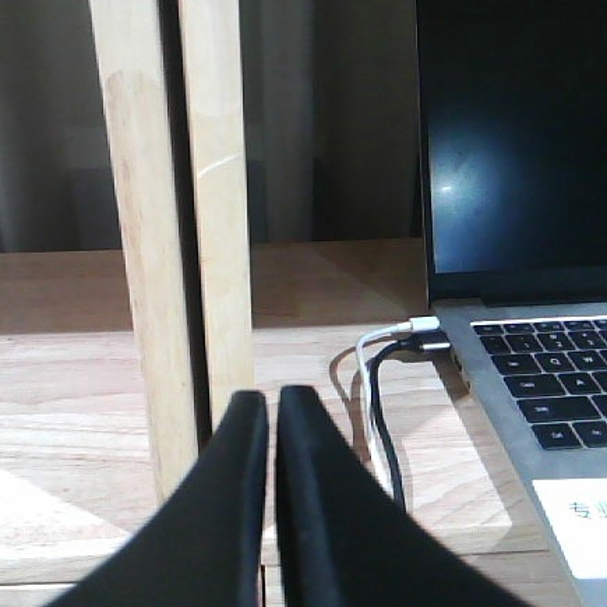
> How much left-right adjustment before the fingers are lined up with the laptop at (578, 84)?
Options: right by 20.1 cm | left by 20.1 cm
right by 20.1 cm
> From the hand camera, give the laptop at (578, 84)'s vertical offset from the gripper centerline.
up by 1.6 cm
> How far into the scene is the laptop at (578, 84), counting from the camera?
Options: 44.6 cm | 95.3 cm | 20.9 cm | 9.8 cm
44.6 cm
